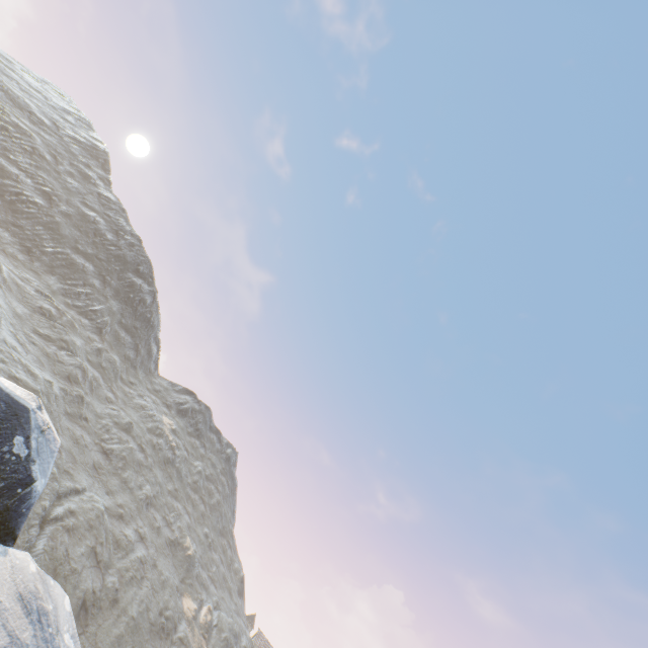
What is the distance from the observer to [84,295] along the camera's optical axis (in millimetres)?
66625

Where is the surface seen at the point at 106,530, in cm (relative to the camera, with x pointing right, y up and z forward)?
(-2302, -2184, 3434)

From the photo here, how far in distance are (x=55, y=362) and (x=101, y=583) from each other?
95.1ft

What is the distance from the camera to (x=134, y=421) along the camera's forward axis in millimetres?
62594

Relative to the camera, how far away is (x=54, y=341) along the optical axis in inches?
1863

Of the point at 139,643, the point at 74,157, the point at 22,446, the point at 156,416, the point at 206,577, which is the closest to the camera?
the point at 22,446

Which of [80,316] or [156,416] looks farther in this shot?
[156,416]

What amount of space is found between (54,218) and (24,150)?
14.1 meters

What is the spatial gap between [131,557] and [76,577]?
11.8 m

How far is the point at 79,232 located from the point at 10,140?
18649 millimetres

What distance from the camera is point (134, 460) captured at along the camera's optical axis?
5206cm

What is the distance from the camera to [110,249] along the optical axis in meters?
79.1

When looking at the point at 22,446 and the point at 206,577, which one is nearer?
the point at 22,446

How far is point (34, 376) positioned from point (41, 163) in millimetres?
58004

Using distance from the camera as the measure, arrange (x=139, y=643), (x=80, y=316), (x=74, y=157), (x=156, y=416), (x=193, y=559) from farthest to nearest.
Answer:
(x=74, y=157) → (x=156, y=416) → (x=80, y=316) → (x=193, y=559) → (x=139, y=643)

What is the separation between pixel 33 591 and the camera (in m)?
10.5

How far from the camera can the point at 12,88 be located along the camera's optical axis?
71062 mm

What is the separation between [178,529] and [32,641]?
185 feet

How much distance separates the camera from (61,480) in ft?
103

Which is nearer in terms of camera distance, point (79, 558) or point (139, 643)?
point (79, 558)

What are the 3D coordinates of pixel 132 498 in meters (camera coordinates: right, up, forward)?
(-27.09, -24.66, 45.75)

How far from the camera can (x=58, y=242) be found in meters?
64.6

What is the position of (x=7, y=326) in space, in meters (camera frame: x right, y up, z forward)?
(-36.22, -0.29, 37.09)
